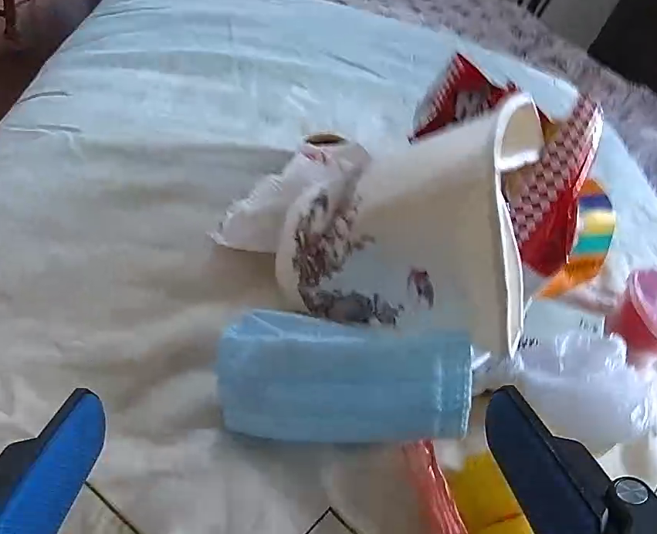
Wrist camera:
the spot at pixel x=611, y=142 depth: 36.4 centimeters
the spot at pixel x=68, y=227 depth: 16.5 centimeters
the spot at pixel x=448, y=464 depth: 15.1 centimeters
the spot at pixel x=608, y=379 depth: 11.9 centimeters
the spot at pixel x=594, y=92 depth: 92.3 centimeters
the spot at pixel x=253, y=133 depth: 22.7 centimeters
